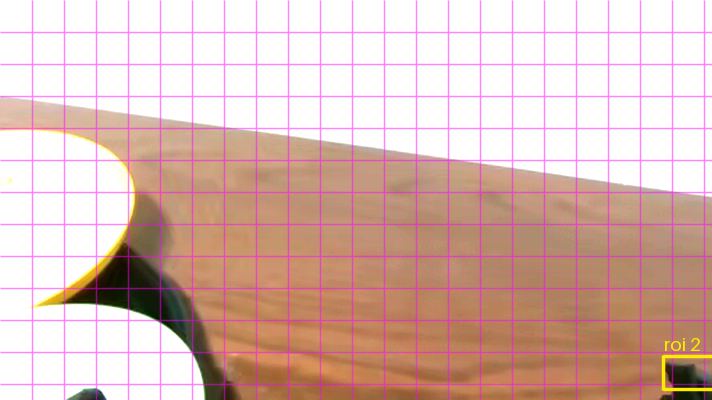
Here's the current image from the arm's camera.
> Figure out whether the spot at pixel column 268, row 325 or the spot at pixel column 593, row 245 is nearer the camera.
the spot at pixel column 268, row 325
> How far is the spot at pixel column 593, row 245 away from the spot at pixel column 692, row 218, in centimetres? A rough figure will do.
16 cm
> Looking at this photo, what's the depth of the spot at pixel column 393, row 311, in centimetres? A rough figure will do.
38 cm
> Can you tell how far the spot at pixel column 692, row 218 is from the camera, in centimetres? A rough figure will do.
56 cm
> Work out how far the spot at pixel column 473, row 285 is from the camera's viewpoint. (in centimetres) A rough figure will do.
41 cm
